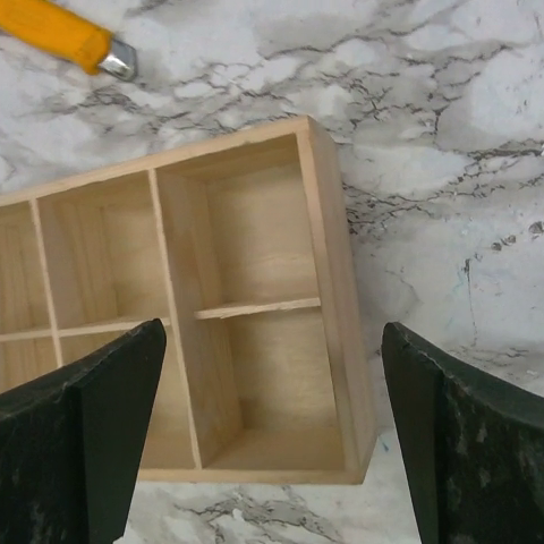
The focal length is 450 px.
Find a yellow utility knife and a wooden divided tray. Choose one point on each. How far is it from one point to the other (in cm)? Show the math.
Yellow utility knife: pixel (41, 23), depth ≈ 26.7 cm
Wooden divided tray: pixel (214, 237), depth ≈ 25.9 cm
Offset in the image plane ≈ 17.0 cm
Depth offset = 26.7 − 25.9 = 0.8 cm
Distance = √(offset in the image plane² + depth offset²) = √(17.0² + 0.8²) = 17.0 cm
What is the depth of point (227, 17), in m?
0.250
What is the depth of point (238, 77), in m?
0.250
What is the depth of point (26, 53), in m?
0.297
